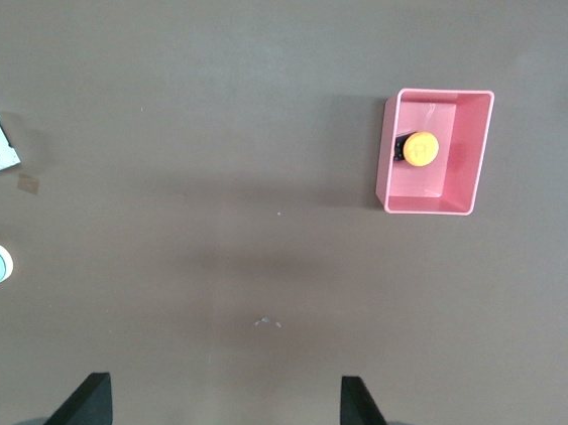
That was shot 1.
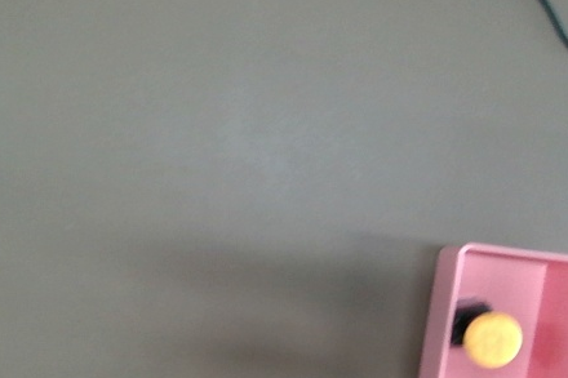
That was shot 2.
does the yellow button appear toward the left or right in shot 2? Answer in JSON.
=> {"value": "right"}
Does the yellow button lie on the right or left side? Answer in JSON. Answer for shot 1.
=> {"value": "right"}
